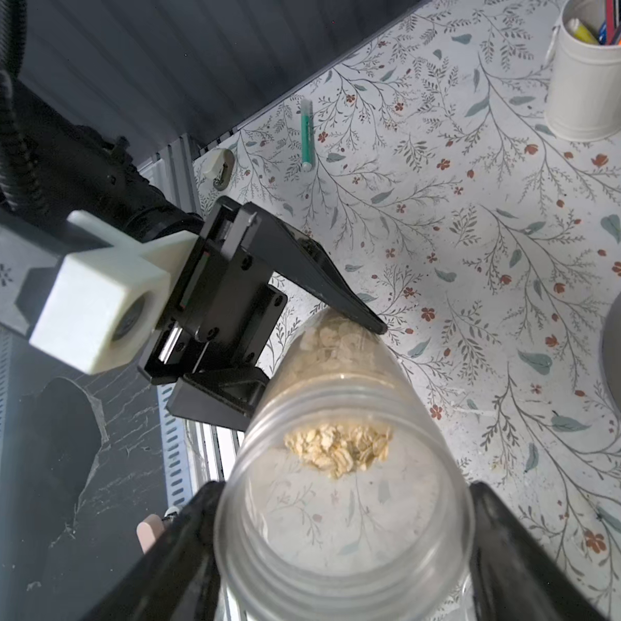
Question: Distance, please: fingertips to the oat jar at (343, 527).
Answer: About 0.007 m from the oat jar at (343, 527).

